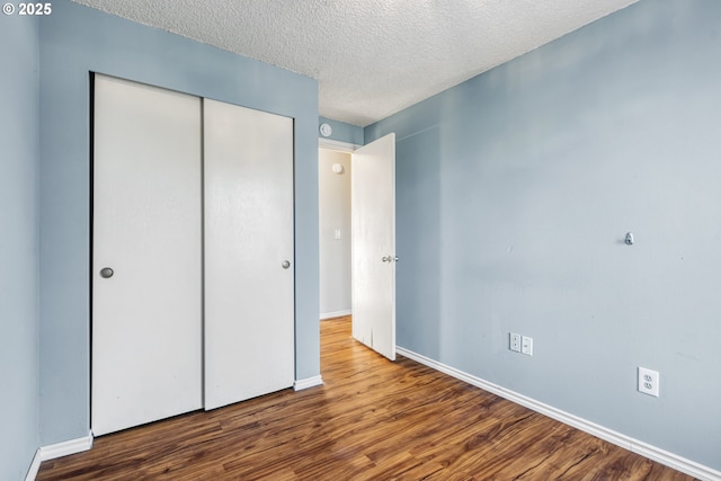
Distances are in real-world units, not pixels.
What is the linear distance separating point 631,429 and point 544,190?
1354mm

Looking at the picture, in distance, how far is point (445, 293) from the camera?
2629mm

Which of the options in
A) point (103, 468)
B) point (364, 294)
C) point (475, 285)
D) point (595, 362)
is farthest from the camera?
point (364, 294)

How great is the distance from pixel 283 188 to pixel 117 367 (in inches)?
56.0

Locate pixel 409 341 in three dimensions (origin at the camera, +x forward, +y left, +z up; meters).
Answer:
(3.00, -0.46, -0.96)

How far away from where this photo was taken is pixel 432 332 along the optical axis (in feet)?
9.05

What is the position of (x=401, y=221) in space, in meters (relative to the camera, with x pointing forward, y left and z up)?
(3.09, -0.40, 0.19)

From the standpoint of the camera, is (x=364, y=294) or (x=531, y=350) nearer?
(x=531, y=350)

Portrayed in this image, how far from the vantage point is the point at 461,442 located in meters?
1.71

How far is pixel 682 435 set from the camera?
4.87 feet

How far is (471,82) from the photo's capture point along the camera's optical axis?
2416mm

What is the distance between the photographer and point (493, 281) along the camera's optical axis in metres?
2.27

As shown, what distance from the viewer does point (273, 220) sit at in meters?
2.23

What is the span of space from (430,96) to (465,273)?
155 centimetres

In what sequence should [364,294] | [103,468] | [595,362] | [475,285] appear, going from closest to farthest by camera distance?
[103,468], [595,362], [475,285], [364,294]

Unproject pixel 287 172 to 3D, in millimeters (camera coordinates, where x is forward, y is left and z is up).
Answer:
(2295, 527, 490)

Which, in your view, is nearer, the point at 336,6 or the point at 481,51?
the point at 336,6

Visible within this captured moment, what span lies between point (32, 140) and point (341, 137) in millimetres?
2450

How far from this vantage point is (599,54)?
1.74 metres

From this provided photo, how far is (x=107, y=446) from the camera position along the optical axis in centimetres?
164

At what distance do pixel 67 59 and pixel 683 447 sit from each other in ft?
11.6

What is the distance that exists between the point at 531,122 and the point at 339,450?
2.25m
